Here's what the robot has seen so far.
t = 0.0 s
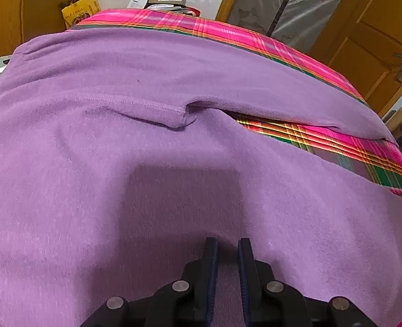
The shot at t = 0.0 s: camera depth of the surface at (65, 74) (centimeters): 19.2
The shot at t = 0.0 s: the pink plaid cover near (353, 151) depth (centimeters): 25.4
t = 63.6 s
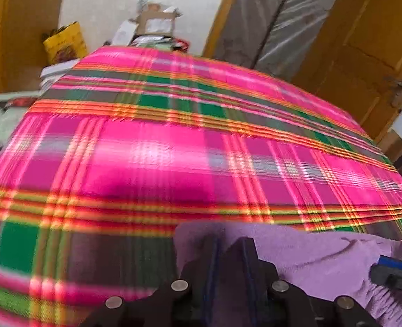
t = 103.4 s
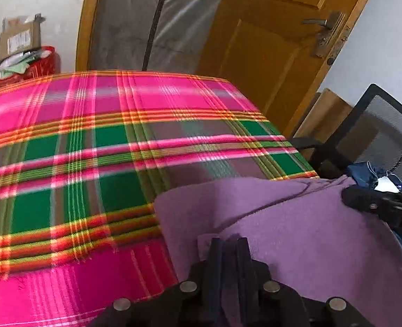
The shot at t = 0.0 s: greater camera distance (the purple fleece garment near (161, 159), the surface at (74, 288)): purple fleece garment near (161, 159)
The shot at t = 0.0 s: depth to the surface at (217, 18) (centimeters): 113.2
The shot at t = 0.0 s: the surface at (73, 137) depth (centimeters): 14.7
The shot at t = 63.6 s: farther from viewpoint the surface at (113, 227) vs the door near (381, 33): door near (381, 33)
